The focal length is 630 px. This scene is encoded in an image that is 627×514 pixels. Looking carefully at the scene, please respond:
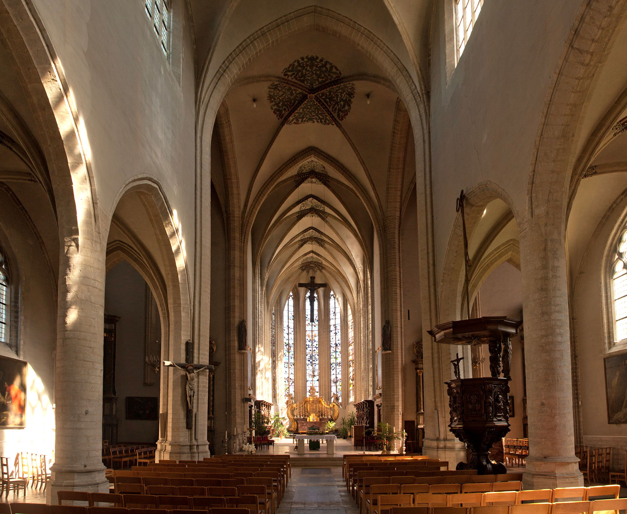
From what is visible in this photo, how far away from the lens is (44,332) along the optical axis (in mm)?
18375

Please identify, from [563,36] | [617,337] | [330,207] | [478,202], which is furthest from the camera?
[330,207]

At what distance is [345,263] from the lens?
3734 cm

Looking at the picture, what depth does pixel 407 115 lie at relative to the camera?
2075 centimetres

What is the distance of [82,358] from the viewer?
8.86 meters

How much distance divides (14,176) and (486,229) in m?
11.3

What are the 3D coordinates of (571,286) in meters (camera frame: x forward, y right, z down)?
(17.73, 7.22, 0.84)

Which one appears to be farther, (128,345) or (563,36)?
(128,345)

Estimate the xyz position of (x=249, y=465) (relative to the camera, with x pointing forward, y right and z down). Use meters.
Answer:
(11.95, -1.20, 3.92)

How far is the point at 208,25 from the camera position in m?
16.0

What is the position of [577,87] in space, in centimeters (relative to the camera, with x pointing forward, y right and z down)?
(844, 351, -225)

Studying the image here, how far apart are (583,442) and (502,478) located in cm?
956

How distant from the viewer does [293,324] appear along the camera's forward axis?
44344 mm

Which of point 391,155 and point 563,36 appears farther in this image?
point 391,155

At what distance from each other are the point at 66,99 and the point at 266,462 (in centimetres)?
813

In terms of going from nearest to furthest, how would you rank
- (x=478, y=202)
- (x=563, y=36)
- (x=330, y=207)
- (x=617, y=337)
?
(x=563, y=36)
(x=478, y=202)
(x=617, y=337)
(x=330, y=207)

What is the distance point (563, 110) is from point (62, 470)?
8402mm

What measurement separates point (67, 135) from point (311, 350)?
36.5 m

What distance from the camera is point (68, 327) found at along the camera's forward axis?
348 inches

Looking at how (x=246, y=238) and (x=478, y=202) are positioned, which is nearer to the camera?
(x=478, y=202)

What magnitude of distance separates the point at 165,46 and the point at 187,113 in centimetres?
180

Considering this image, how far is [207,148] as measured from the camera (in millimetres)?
16938

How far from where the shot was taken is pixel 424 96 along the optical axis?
16.1m
